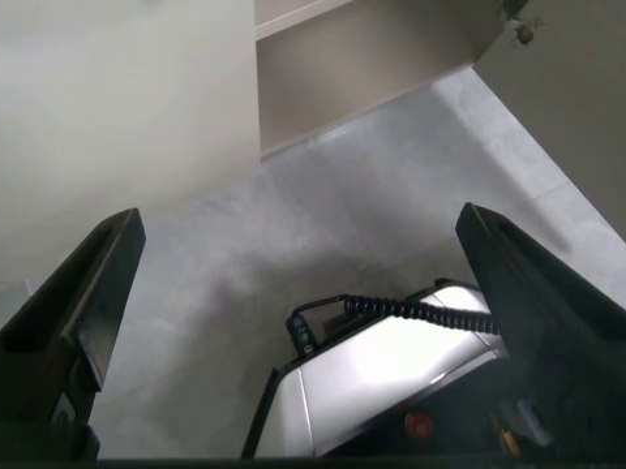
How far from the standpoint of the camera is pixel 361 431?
0.494 m

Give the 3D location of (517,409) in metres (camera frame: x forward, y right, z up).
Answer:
(0.529, 0.241, -0.210)

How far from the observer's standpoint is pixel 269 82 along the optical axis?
65.1 centimetres

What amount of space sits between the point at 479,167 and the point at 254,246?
0.451 metres

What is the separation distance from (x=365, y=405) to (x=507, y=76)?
49.8cm

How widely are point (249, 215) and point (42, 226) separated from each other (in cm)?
35.6

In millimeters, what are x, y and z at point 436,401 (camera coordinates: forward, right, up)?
(515, 143, -198)

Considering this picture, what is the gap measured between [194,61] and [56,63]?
10.3 centimetres

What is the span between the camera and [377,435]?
0.498m

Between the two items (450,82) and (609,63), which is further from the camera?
(450,82)

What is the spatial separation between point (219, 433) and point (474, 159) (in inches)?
26.71

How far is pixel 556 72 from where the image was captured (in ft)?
1.892

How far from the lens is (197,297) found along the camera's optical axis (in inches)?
28.30

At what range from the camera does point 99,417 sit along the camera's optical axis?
66.7 cm

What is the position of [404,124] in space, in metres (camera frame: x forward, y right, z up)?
(0.819, 0.168, 0.206)

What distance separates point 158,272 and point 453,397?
1.609 ft

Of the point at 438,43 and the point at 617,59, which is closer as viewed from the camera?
the point at 617,59

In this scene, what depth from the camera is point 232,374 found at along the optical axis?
2.351 ft

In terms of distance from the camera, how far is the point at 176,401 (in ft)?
2.281

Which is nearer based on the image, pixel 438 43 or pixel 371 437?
pixel 371 437

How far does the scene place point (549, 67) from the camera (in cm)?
58.0
